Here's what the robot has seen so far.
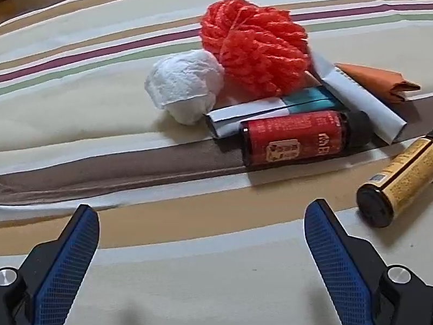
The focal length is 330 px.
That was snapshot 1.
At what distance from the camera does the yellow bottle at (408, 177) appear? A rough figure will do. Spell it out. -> thirteen centimetres
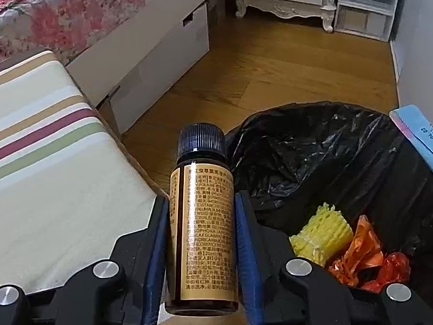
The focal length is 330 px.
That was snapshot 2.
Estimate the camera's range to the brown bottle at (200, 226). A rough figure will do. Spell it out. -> ten centimetres
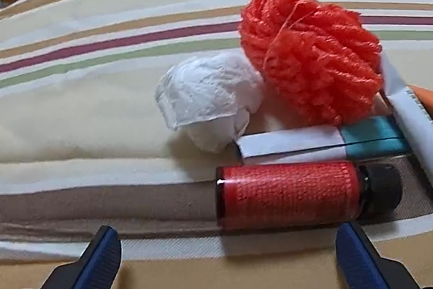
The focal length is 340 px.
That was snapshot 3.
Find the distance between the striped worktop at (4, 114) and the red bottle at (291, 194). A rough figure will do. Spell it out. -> nineteen centimetres
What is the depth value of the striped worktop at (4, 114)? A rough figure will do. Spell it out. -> eighteen centimetres
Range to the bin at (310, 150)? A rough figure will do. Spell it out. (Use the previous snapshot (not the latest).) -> thirty-four centimetres
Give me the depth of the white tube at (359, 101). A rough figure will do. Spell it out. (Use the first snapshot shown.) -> eighteen centimetres
